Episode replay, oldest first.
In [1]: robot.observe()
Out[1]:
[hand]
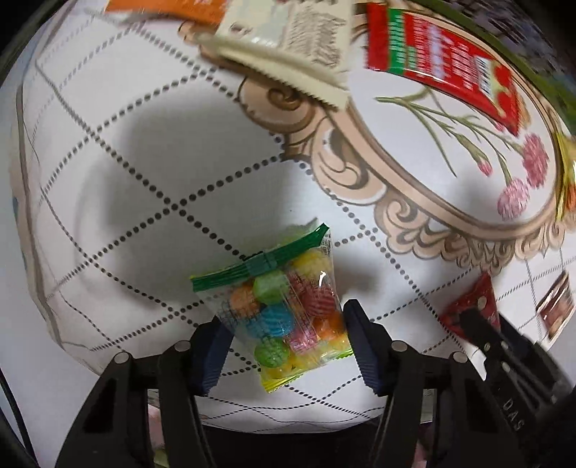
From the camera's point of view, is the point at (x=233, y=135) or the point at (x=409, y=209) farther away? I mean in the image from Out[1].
The point at (x=409, y=209).
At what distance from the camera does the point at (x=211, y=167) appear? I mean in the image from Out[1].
About 0.092 m.
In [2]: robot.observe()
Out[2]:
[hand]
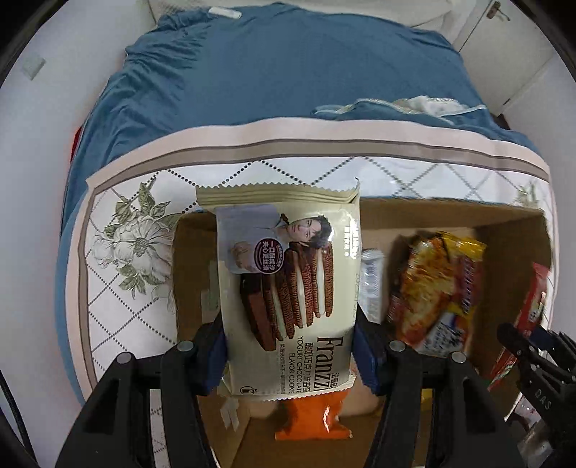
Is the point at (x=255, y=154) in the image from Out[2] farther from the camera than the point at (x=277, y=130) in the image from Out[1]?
Yep.
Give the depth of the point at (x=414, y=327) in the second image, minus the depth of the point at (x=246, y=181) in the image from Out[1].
0.068 m.
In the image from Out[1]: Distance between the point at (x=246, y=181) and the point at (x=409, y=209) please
About 0.090 m.
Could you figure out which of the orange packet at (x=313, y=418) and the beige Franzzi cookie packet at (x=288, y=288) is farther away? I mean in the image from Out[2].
The orange packet.
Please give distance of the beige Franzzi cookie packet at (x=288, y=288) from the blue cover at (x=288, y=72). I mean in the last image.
About 0.584 m.
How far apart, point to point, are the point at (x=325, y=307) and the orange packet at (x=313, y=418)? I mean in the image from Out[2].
About 0.157 m.
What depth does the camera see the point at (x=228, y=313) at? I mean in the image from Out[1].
About 0.100 m.
